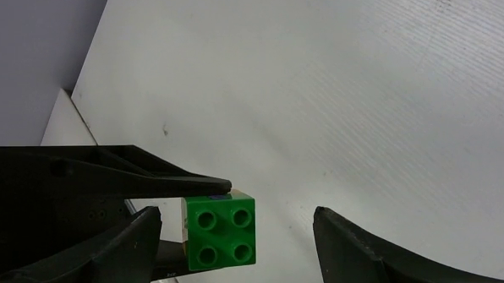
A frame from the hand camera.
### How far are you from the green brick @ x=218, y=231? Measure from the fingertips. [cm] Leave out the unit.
1.2

